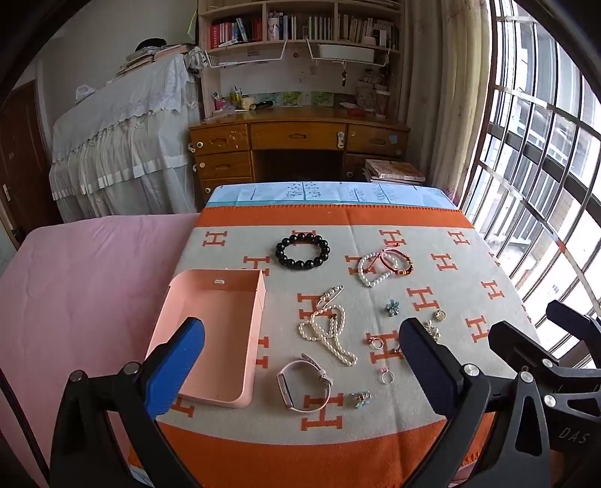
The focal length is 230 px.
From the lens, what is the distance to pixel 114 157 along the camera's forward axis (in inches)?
38.97

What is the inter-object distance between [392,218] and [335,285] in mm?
236

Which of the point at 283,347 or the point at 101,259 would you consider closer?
the point at 283,347

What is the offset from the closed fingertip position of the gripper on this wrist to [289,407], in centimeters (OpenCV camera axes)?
(-1.0, 12.7, 7.7)

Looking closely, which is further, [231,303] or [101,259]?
[101,259]

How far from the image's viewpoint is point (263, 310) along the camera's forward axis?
1.052 ft

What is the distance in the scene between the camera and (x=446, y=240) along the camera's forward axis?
0.428m

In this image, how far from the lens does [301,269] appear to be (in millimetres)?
376

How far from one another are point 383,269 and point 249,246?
239 mm

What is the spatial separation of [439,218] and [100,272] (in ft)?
3.226

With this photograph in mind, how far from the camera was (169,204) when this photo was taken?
1.247 m

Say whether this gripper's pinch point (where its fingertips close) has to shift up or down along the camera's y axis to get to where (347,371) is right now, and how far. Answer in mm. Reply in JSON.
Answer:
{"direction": "down", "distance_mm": 109}

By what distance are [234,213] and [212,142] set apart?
0.851 m

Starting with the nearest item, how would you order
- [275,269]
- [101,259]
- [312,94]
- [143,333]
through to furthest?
[275,269]
[143,333]
[101,259]
[312,94]

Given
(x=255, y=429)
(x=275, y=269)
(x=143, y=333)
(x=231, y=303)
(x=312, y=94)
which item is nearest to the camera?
(x=255, y=429)

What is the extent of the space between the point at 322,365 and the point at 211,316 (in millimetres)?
169

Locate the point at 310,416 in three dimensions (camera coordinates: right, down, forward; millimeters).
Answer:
(12, 182, 215)

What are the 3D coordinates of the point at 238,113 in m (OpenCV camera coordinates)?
(-0.376, -0.872, 1.200)

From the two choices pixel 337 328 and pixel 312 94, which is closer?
pixel 337 328

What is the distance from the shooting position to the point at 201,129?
3.369 ft

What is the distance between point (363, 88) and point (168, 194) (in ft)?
4.624

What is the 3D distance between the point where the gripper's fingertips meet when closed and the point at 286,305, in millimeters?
201

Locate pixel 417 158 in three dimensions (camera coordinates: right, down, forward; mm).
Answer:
(610, -496, 1009)

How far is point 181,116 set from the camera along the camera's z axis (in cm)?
104.7

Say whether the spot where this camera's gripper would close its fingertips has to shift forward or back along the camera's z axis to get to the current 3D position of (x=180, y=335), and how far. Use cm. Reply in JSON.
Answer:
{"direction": "back", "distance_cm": 4.2}

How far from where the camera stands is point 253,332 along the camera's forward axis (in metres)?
0.259

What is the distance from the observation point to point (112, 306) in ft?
1.476
